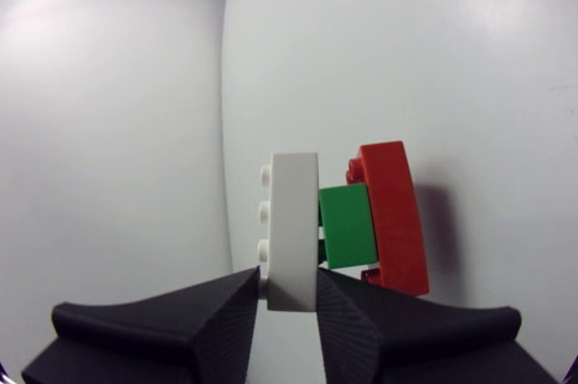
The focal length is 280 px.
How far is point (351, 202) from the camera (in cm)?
12.0
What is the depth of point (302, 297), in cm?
11.6
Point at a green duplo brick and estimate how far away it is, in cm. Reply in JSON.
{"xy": [349, 232], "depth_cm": 11.7}
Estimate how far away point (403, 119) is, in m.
0.14
